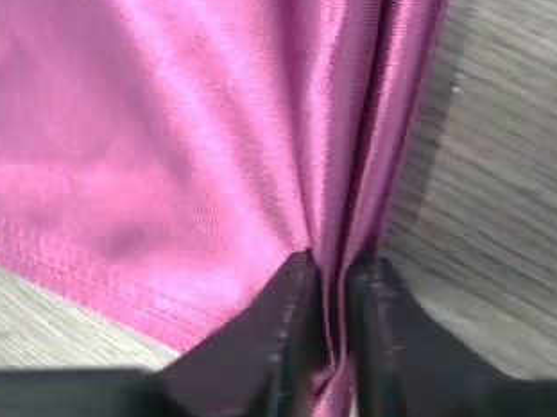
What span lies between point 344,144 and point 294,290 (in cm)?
3.7

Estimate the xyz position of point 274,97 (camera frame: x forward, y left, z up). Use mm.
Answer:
(151, 0, 24)

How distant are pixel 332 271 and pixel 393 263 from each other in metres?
0.013

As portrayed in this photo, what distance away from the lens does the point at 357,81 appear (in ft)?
0.457

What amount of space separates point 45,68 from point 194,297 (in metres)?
0.068

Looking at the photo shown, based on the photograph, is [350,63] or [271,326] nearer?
[271,326]

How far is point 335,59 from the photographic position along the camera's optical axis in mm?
139

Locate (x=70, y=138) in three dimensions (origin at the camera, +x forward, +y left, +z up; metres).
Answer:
(0.182, 0.052, 0.018)

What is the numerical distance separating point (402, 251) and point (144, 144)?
68mm

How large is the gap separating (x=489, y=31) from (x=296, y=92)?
42 millimetres

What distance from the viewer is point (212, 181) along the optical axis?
0.164 m

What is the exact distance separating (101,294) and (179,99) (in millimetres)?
61

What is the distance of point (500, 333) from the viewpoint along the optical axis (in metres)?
0.142

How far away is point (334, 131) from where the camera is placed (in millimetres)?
143

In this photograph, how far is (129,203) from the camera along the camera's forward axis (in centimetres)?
17.9

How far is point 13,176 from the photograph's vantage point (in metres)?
0.195

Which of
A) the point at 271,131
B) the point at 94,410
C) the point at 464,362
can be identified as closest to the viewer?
the point at 94,410

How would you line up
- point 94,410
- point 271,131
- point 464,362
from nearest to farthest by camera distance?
1. point 94,410
2. point 464,362
3. point 271,131

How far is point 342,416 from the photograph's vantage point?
0.163m

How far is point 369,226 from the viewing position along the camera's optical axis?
14.6 cm

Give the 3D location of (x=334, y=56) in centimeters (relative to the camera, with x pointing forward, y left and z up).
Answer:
(14.0, -1.1, 3.0)

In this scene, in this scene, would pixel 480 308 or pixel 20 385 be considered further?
pixel 480 308

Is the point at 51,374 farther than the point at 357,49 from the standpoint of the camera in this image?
No
